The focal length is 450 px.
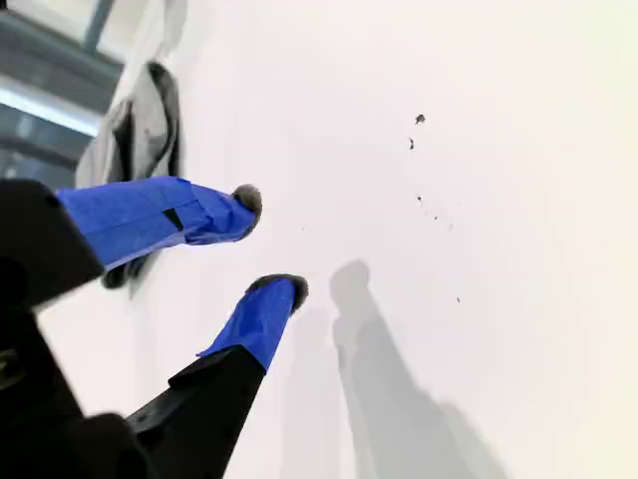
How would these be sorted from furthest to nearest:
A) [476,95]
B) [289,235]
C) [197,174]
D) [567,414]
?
[197,174] > [289,235] > [476,95] > [567,414]

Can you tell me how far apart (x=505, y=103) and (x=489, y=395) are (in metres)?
0.083

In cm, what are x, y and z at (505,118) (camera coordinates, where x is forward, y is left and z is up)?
(13.2, -5.3, 3.5)

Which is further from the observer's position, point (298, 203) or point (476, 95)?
point (298, 203)

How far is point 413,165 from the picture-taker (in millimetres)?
155

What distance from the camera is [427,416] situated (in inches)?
5.01

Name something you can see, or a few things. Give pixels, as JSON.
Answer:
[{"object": "towel", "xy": [134, 150]}]

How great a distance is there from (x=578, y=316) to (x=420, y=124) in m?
0.083

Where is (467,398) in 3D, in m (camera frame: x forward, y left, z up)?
(0.120, -0.038, -0.042)

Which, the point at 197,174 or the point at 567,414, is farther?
the point at 197,174

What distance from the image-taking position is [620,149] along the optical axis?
107mm

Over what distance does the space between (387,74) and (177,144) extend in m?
0.237

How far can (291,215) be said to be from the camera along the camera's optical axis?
20.5cm

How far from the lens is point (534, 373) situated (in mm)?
109

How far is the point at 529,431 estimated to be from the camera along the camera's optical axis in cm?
10.6

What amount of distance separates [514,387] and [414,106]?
9.9 centimetres

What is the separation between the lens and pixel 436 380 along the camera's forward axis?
128mm

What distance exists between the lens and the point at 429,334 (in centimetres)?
13.3
